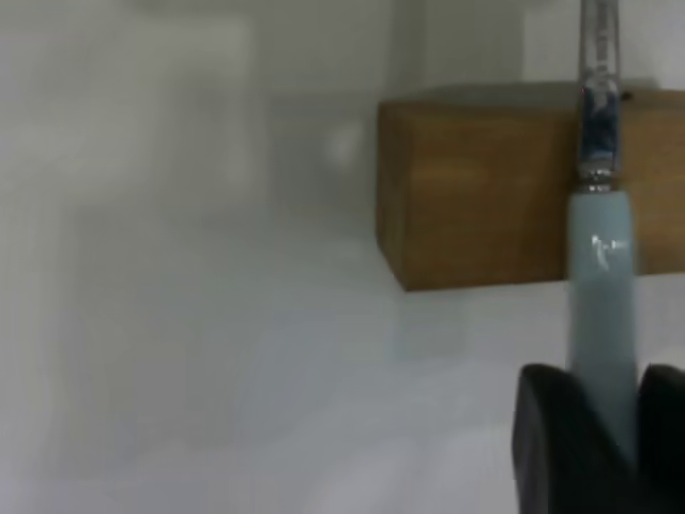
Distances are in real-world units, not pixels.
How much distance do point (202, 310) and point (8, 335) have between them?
3.6cm

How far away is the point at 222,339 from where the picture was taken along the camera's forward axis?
0.131m

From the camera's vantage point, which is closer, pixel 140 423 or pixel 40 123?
pixel 40 123

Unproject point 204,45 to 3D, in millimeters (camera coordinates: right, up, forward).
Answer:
(-25, 38, 114)

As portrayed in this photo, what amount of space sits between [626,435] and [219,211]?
0.264 feet

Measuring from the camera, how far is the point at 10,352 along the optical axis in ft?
0.413

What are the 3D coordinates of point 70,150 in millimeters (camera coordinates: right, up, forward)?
(-49, 20, 116)

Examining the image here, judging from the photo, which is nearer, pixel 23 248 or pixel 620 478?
pixel 620 478

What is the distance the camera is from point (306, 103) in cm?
12.0

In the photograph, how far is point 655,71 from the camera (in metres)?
0.128

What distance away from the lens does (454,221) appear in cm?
11.0

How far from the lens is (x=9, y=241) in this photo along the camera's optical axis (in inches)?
4.69

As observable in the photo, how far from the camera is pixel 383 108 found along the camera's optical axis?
0.119 m

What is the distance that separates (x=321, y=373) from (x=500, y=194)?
52 mm

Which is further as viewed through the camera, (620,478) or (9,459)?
(9,459)

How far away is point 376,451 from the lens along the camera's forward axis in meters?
0.145

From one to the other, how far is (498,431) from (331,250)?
0.059 meters
